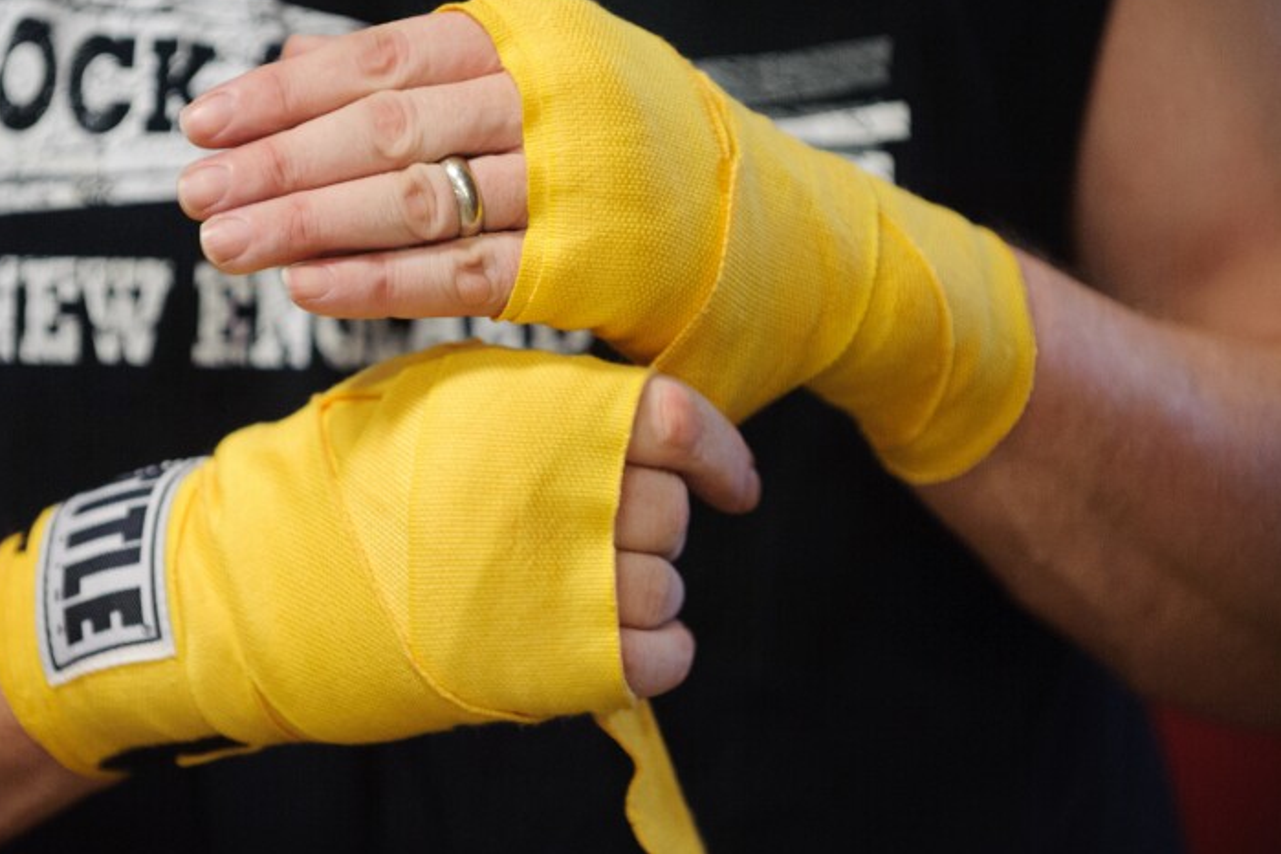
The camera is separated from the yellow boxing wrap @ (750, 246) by 374 mm.
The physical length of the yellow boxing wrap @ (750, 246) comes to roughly 180 mm.
